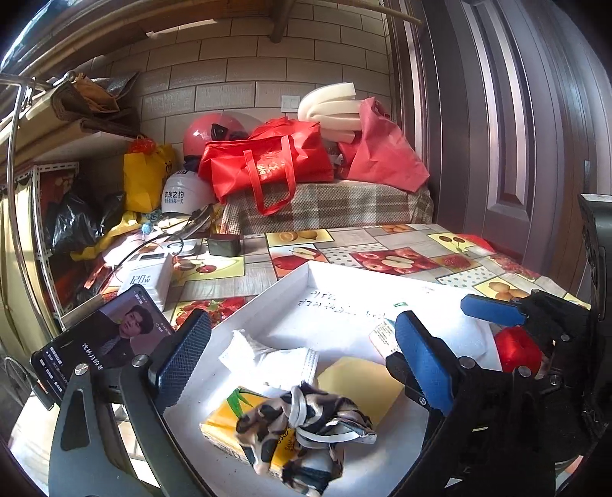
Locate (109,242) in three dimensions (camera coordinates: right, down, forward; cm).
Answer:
(-70.1, -3.0, 64.0)

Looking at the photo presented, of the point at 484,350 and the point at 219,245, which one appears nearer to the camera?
the point at 484,350

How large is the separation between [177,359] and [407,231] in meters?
0.65

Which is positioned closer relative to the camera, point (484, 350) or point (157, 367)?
point (157, 367)

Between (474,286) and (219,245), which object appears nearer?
(474,286)

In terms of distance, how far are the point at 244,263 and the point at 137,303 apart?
0.26 m

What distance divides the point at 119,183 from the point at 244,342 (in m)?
0.97

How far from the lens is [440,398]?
60 mm

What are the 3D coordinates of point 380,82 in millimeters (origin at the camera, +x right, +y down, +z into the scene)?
(394, -864, 928)

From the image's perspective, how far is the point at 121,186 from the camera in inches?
27.08

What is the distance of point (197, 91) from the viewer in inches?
30.97

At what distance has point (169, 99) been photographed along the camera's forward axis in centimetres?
76.6

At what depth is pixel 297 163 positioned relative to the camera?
2.128 ft

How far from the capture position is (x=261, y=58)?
31.25 inches

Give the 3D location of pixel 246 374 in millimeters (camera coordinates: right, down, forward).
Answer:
(-46, 100, 169)

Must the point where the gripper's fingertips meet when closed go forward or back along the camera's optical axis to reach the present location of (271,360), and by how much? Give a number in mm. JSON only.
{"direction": "forward", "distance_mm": 39}

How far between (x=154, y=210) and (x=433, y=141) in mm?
1081

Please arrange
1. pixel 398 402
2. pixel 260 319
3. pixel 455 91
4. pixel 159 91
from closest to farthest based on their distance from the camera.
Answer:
pixel 398 402 → pixel 260 319 → pixel 455 91 → pixel 159 91

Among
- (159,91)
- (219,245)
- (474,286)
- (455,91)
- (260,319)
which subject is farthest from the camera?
(159,91)

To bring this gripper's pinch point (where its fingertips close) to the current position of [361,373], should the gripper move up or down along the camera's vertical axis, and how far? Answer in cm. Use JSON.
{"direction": "down", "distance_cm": 5.9}

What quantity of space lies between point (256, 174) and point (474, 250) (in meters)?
0.63

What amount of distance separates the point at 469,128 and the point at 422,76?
29.5 centimetres

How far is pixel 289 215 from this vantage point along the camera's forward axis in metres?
0.72

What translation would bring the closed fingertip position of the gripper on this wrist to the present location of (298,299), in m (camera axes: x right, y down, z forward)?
(-0.006, 0.031, 0.187)

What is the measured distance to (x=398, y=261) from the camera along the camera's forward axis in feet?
1.46

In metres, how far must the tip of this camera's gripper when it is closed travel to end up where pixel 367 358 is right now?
0.13

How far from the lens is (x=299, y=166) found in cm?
65.5
